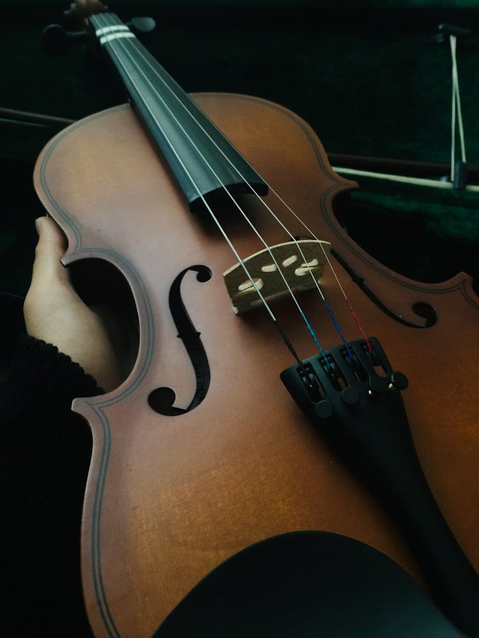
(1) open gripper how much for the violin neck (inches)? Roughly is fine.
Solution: around 2 in
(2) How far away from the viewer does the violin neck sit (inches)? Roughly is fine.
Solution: around 23 in
